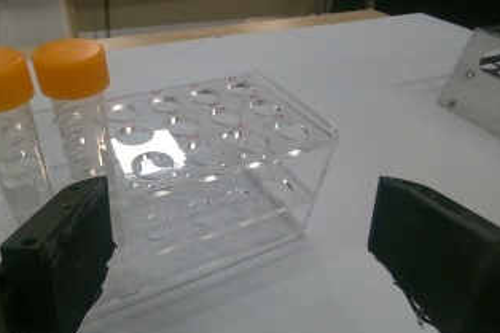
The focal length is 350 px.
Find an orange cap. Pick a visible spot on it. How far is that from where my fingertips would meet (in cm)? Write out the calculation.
Where the fingertips would meet: pixel (235, 197), depth ≈ 11.2 cm
Orange cap: pixel (67, 59), depth ≈ 9.8 cm
Ahead = object depth − fingertip depth = 9.8 − 11.2 = -1.4 cm
Right of the fingertips ≈ -4.9 cm
Down from the fingertips ≈ -3.9 cm
Distance = √(ahead² + right² + down²) = √((-1.4)² + (-4.9)² + (-3.9)²) = 6.4 cm
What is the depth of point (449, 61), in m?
0.440
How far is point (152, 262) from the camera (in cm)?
19.0
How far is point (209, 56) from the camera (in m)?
0.414
